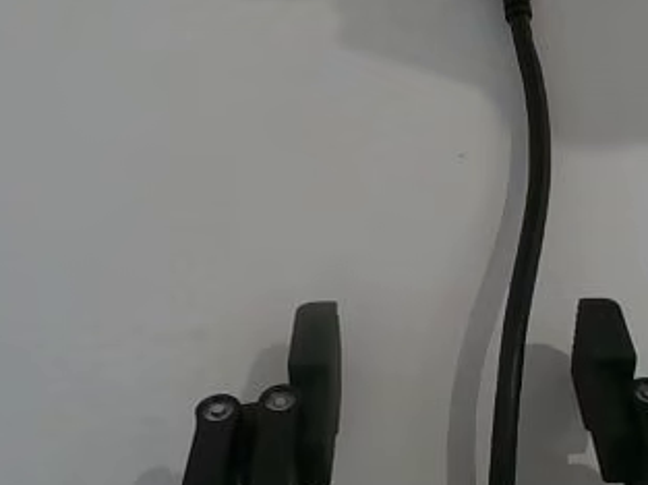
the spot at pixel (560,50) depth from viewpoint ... 20.4 cm.
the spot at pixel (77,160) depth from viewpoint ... 21.6 cm.
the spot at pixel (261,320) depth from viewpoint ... 19.0 cm.
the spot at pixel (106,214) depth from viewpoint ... 20.8 cm.
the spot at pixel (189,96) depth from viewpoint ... 21.9 cm.
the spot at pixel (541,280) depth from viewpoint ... 18.2 cm.
